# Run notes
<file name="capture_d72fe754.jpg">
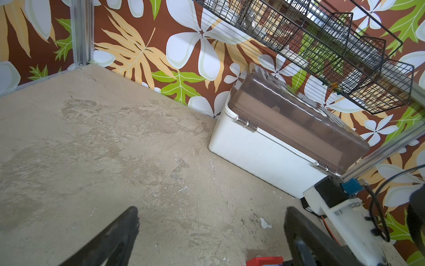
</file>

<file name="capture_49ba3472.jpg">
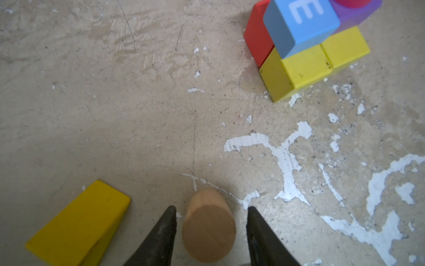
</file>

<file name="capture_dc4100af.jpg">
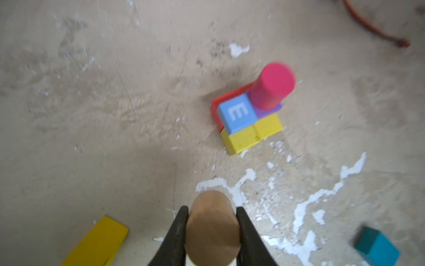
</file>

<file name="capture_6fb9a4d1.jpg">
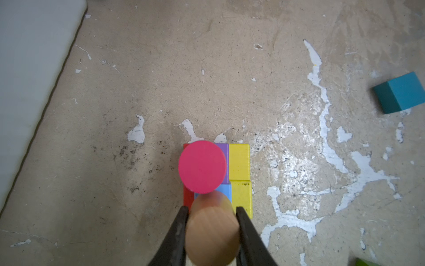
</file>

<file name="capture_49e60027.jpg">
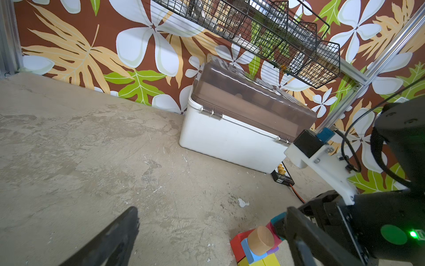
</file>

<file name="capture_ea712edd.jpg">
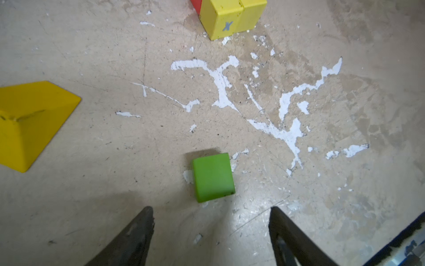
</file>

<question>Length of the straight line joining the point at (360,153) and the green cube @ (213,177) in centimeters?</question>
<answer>18.3 cm</answer>
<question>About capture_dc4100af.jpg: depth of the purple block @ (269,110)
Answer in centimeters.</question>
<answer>14.8 cm</answer>
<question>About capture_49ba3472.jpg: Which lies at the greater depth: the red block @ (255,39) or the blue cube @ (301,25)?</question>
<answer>the red block</answer>
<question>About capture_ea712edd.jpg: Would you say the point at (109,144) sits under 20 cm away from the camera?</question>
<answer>yes</answer>
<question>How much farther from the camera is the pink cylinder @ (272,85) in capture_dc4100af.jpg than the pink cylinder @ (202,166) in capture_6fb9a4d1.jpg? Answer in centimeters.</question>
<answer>3.2 cm</answer>
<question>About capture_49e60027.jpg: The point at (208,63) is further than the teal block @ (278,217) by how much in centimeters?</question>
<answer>8.4 cm</answer>
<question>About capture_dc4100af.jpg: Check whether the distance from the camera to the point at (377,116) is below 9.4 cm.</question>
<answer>no</answer>
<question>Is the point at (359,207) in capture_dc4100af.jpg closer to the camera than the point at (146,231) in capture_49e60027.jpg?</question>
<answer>yes</answer>
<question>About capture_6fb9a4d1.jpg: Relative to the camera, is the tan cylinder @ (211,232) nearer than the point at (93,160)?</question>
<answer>yes</answer>
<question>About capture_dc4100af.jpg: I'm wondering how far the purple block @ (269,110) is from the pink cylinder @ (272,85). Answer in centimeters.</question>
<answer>3.2 cm</answer>
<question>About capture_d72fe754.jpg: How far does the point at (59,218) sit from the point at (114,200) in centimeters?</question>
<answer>6.3 cm</answer>
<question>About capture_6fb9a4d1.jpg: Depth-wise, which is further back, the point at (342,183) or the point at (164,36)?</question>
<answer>the point at (164,36)</answer>
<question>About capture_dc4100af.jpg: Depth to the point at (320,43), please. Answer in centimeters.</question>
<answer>23.5 cm</answer>
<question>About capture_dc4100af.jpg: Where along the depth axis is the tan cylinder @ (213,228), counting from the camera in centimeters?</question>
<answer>7.3 cm</answer>
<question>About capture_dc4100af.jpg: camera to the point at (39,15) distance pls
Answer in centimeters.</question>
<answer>19.6 cm</answer>
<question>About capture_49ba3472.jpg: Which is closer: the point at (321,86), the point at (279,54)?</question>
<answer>the point at (279,54)</answer>
